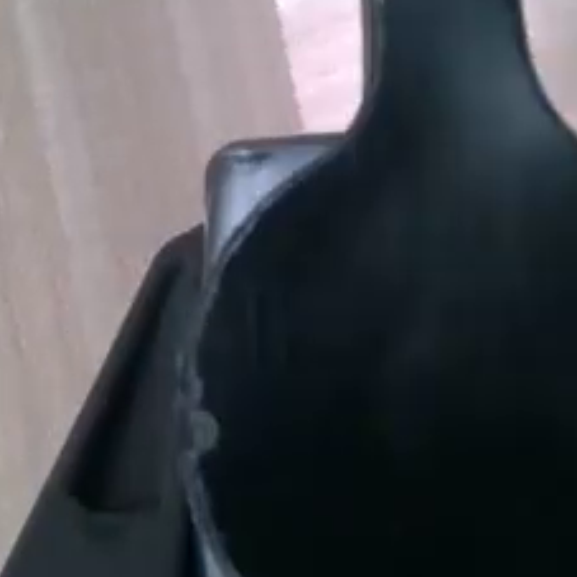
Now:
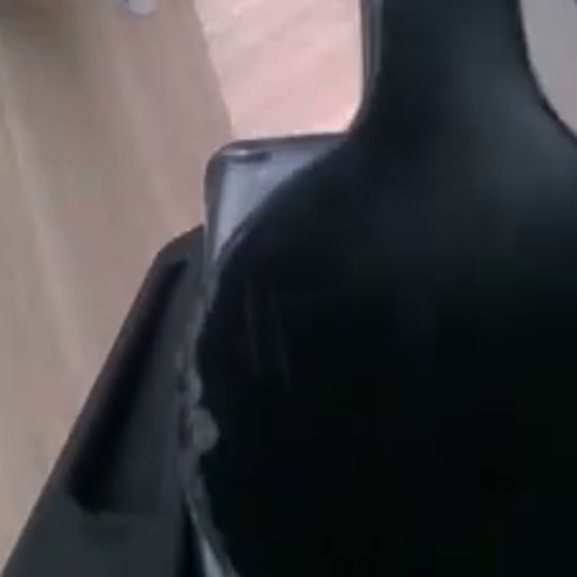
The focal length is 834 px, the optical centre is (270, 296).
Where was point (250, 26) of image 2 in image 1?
out of view
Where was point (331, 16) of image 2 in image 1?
out of view
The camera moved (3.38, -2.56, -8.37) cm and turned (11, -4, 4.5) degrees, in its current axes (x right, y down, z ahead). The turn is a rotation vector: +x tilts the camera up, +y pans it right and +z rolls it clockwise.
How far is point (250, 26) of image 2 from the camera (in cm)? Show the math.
Same point in image 1: out of view, so can't triangulate
Depth ≈ 66.9 cm
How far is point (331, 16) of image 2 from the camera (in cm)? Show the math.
Same point in image 1: out of view, so can't triangulate
Depth ≈ 62.7 cm
